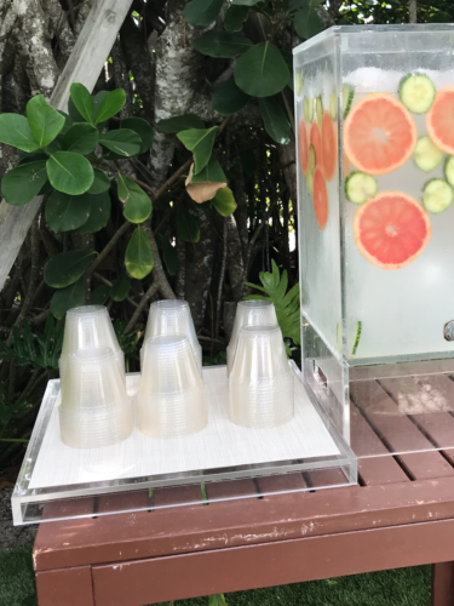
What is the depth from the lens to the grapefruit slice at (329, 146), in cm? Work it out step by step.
Edge pixels: (328, 112), (328, 180)
True span parallel to the image plane ≈ 9.4 cm
Span in the image = 180 - 112 = 68 px
Focal length ≈ 650 px
Depth = focal length × true span / span in the image = 650 × 9.4 / 68 = 89.9 cm
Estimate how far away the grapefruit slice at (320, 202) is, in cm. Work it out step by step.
Edge pixels: (317, 167), (323, 229)
True span parallel to the image plane ≈ 9.4 cm
Span in the image = √((323 - 317)² + (229 - 167)²) = 62 px
Depth = focal length × true span / span in the image = 650 × 9.4 / 62 = 98.5 cm
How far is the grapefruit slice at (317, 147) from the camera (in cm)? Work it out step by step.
Edge pixels: (313, 121), (319, 168)
True span parallel to the image plane ≈ 7.2 cm
Span in the image = √((319 - 313)² + (168 - 121)²) = 47 px
Depth = focal length × true span / span in the image = 650 × 7.2 / 47 = 99.6 cm
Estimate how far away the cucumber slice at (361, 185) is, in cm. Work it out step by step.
Edge pixels: (359, 171), (359, 204)
True span parallel to the image plane ≈ 4.4 cm
Span in the image = 204 - 171 = 33 px
Depth = focal length × true span / span in the image = 650 × 4.4 / 33 = 86.7 cm
